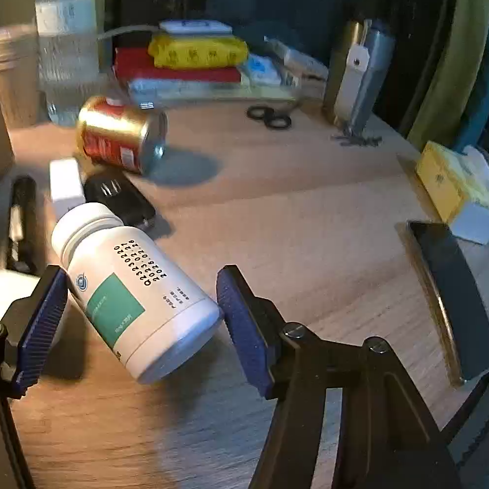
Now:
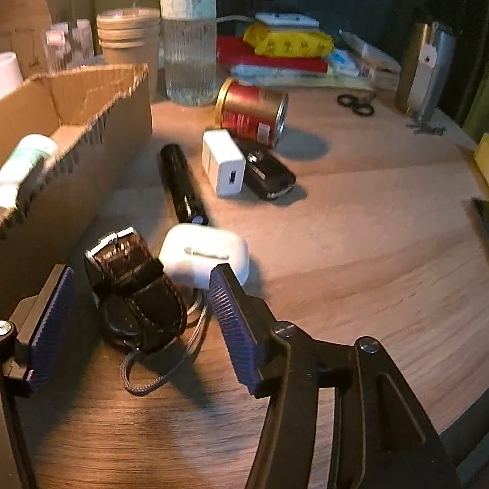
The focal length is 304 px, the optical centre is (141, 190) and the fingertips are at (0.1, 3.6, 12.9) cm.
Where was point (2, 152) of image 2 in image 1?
out of view
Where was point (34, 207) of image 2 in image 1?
out of view
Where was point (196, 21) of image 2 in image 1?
[70, 35]
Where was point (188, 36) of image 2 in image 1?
[64, 52]
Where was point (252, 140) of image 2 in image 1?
[118, 167]
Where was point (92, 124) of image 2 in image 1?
out of view
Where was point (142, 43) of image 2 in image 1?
[14, 65]
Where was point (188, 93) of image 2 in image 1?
[70, 114]
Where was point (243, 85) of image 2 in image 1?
[109, 104]
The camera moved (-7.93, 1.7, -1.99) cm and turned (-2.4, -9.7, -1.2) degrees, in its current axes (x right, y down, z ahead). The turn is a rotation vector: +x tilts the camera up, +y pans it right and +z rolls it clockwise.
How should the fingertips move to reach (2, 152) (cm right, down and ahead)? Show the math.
Match in image 1: out of view, so can't triangulate
Estimated depth ≈ 25.9 cm
Right of the camera ≈ -12.9 cm
Down from the camera ≈ -3.5 cm
Offset = (right, down, depth) - fingertips = (-12.9, -3.5, 25.9) - (0.1, 3.6, 12.9) = (-13.0, -7.1, 13.0) cm
Would closing now pinch that exact spot? no
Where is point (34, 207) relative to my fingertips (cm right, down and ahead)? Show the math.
Match in image 1: out of view, so can't triangulate
Estimated depth ≈ 13.8 cm
Right of the camera ≈ -5.1 cm
Down from the camera ≈ 0.8 cm
Offset = (right, down, depth) - fingertips = (-5.1, 0.8, 13.8) - (0.1, 3.6, 12.9) = (-5.2, -2.8, 0.9) cm
Would closing now pinch that exact spot? no
